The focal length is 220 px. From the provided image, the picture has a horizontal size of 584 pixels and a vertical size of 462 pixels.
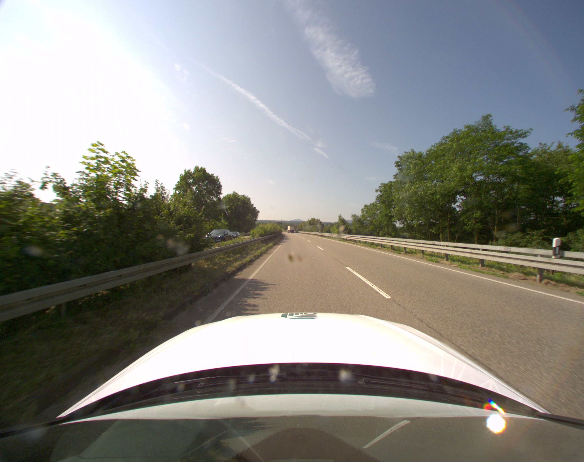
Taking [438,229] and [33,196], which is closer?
[33,196]

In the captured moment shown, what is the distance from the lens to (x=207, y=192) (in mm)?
43617

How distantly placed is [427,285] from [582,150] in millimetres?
17099

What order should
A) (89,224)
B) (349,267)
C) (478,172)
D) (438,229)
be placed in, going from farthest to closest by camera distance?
1. (438,229)
2. (478,172)
3. (349,267)
4. (89,224)

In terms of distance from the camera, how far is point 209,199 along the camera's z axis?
44848mm

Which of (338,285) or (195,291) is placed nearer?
(195,291)

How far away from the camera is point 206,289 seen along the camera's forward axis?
5363 mm

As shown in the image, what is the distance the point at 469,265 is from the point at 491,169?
1523cm

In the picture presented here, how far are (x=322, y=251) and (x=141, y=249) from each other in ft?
38.8

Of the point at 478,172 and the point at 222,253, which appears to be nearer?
the point at 222,253

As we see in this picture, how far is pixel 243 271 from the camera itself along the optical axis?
8419 mm

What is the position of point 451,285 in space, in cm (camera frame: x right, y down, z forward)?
(412, 145, 578)

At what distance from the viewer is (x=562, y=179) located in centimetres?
1498

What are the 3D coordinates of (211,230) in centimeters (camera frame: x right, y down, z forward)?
(-300, 2, 770)

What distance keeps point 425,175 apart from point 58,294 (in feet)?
110

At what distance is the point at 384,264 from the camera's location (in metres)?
9.34

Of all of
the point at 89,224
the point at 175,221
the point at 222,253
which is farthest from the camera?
the point at 222,253

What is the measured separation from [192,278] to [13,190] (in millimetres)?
4013

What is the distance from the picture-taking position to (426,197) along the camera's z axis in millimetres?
23861

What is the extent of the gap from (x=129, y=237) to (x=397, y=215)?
2701 cm

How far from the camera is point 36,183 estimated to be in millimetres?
2752

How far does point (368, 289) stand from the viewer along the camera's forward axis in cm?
564

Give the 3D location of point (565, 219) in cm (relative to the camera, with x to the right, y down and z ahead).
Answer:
(3306, -124, 2679)
